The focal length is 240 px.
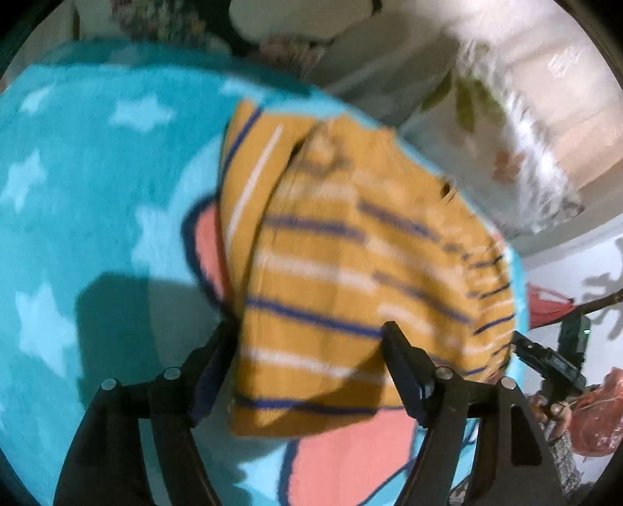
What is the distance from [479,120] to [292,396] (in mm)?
355

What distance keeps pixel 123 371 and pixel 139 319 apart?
0.104 feet

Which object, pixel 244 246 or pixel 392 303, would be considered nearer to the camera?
pixel 244 246

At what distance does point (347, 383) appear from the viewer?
0.105 meters

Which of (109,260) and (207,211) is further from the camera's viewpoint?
(207,211)

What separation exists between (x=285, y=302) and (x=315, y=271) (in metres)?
0.021

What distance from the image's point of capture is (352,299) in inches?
4.53

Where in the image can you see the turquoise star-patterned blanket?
(78, 156)

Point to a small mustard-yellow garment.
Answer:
(351, 273)

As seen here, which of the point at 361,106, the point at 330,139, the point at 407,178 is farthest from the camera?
the point at 361,106

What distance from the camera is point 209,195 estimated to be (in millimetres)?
142

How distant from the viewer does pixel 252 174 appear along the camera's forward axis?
0.136m

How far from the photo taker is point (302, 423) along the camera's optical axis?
96mm

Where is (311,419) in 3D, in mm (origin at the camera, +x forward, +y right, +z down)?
(99, 1, 78)

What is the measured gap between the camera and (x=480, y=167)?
28.3cm

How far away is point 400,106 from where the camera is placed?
10.72 inches

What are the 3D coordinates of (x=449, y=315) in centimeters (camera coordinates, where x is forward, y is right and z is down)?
(16.6, 11.4, 4.5)

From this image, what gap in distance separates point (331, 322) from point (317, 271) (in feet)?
0.083

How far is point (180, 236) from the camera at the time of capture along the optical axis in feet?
0.415
